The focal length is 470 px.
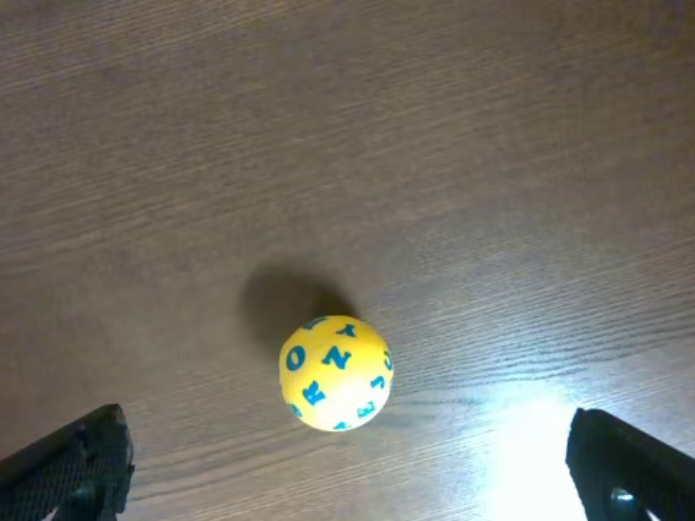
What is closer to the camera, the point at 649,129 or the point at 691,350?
the point at 649,129

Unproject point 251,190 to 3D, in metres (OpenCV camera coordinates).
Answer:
(-0.060, -0.044, 0.293)

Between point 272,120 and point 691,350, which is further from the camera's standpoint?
point 691,350

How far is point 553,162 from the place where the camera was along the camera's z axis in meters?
0.301

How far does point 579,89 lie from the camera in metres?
0.297

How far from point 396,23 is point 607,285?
22.0 centimetres

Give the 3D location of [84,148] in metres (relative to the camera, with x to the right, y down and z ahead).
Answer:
(-0.159, -0.068, 0.285)

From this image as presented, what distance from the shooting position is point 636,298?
31.6cm

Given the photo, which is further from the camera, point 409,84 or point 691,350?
point 691,350

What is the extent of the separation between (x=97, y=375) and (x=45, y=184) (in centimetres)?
12.3

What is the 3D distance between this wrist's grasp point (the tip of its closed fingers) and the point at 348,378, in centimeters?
15.4

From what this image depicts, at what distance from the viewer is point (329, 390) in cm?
24.5

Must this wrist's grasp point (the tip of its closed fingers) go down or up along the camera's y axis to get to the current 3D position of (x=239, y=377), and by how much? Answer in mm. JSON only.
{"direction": "down", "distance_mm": 42}

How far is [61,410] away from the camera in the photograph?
0.998 ft

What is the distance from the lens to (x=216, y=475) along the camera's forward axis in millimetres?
315

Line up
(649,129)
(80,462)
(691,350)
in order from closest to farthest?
(80,462) < (649,129) < (691,350)

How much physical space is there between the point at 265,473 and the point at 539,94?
307 millimetres

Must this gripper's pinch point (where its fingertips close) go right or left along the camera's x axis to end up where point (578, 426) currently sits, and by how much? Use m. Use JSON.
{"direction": "right", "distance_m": 0.045}

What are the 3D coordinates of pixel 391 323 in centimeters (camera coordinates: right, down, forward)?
(2.9, 4.1, 30.9)

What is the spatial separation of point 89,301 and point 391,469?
0.227m

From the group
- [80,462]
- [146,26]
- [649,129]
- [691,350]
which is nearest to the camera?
[80,462]

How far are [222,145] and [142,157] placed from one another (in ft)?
0.160

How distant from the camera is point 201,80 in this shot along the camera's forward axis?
284 mm

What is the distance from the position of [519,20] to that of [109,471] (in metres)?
0.316

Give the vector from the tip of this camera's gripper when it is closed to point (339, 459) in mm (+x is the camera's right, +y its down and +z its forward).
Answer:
(-7, 101, 224)

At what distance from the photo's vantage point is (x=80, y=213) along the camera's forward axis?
28.9 centimetres

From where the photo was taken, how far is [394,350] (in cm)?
31.1
